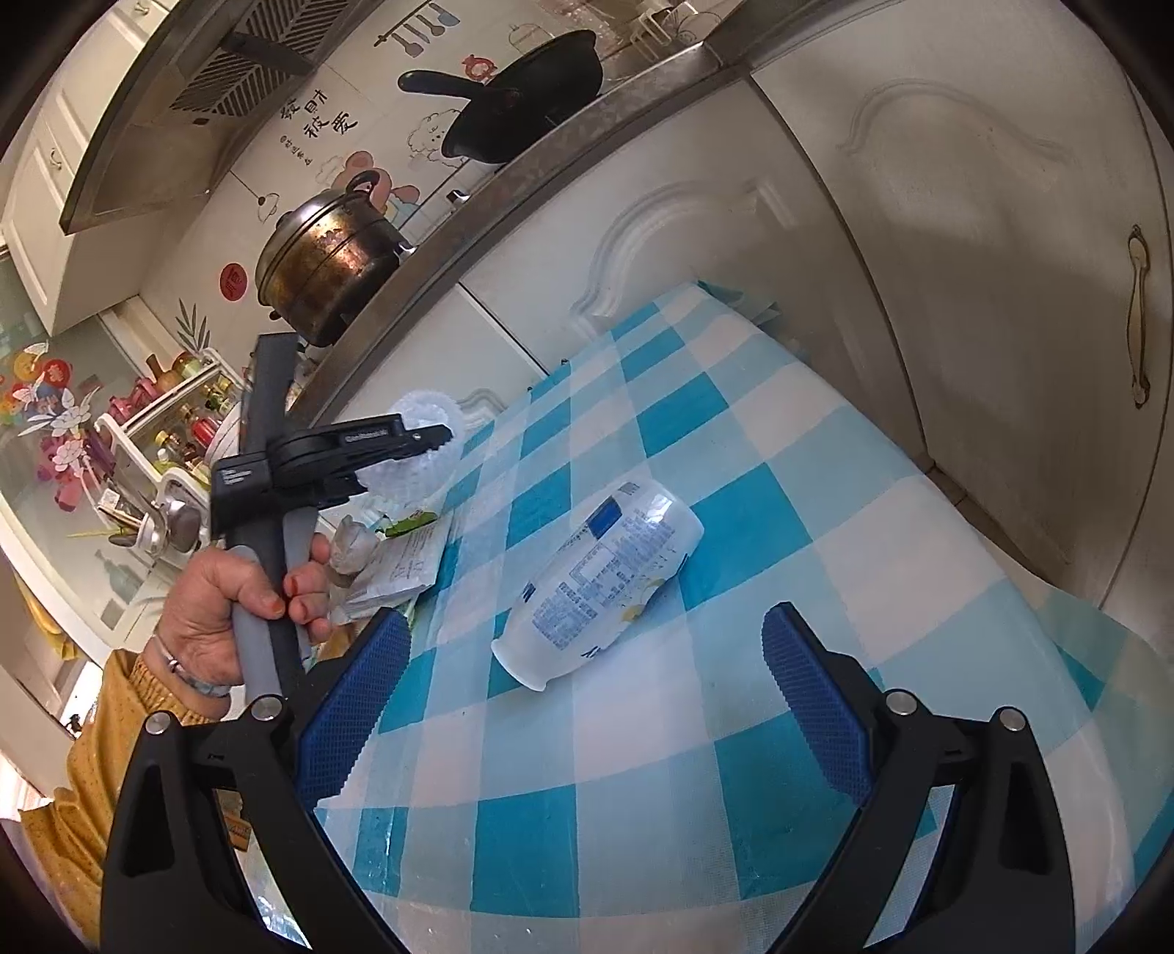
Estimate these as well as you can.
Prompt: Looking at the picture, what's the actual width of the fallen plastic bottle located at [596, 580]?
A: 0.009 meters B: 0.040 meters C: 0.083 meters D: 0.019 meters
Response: B

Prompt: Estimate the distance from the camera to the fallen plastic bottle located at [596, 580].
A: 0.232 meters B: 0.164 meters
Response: B

